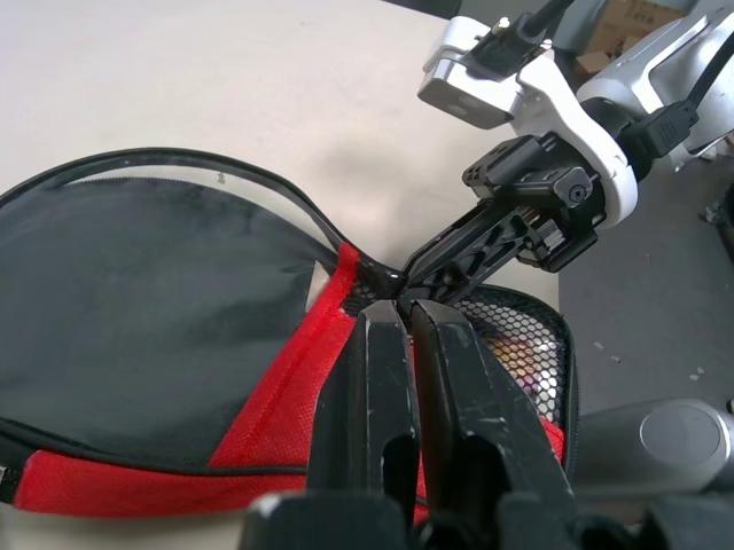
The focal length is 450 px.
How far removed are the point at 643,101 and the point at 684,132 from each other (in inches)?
0.87

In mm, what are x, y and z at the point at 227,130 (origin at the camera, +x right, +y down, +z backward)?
(-112, -116, -359)

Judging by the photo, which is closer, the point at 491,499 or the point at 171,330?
the point at 491,499

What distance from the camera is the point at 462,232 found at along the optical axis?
20.2 cm

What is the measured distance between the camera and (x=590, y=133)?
18.2cm

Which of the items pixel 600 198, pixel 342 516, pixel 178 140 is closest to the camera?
pixel 342 516

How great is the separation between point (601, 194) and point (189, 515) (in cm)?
21.1

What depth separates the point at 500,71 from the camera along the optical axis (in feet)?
0.577

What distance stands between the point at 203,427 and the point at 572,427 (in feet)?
0.534

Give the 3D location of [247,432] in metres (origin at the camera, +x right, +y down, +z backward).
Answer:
(-0.049, 0.063, -0.181)

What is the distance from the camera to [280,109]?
39.4cm

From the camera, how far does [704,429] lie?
12.25 inches

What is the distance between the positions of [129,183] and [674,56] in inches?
11.23

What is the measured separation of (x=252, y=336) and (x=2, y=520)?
0.115m

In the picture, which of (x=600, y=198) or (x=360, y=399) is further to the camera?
(x=600, y=198)

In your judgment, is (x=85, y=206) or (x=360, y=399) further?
(x=85, y=206)

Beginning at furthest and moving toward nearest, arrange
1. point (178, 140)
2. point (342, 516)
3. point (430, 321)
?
1. point (178, 140)
2. point (430, 321)
3. point (342, 516)

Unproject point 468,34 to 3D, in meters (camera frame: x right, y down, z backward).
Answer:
(0.040, -0.096, -0.179)

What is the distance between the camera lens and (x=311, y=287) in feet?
0.815

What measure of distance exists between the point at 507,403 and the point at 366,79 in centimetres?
45.0

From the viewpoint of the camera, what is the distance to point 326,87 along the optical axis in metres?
0.435

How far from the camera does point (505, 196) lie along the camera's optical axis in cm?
19.5

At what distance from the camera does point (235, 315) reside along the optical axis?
23.0 cm
